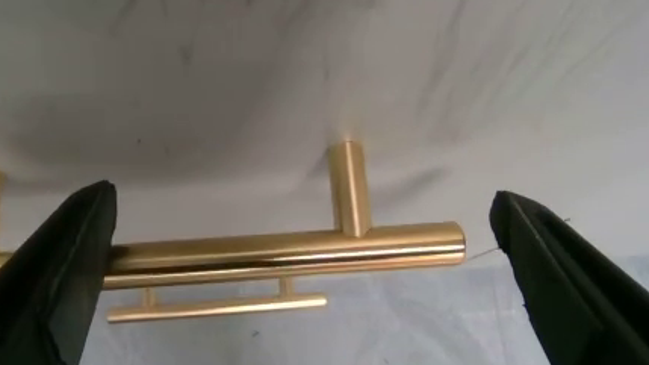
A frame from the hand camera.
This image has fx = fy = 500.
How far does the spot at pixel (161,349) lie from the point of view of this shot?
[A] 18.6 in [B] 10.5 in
[A]
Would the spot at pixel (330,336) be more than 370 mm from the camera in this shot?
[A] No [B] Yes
[B]
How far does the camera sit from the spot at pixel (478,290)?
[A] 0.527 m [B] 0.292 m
[A]
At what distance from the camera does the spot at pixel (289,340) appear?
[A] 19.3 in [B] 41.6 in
[A]
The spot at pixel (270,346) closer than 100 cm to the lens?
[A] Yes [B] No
[A]
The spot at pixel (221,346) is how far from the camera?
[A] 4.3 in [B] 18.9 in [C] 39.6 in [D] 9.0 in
[B]
